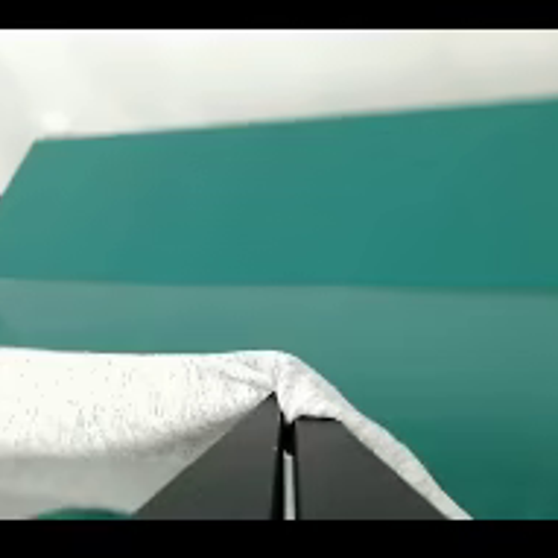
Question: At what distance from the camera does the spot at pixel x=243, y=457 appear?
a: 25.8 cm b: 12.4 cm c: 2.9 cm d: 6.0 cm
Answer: b

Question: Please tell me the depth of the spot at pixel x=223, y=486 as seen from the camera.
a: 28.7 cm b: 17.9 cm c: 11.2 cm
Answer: c

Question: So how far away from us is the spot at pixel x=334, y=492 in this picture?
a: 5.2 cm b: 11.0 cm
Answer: b

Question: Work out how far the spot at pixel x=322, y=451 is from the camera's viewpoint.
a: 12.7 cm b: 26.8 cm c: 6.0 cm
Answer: a

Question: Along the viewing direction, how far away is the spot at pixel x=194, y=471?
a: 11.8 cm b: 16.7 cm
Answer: a

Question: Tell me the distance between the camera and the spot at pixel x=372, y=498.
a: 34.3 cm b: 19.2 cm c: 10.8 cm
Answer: c

